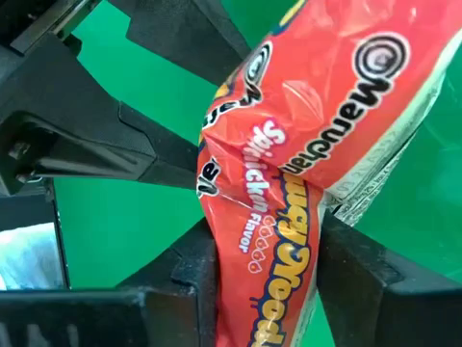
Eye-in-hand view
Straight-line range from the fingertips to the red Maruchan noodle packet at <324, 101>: 2.1 in.
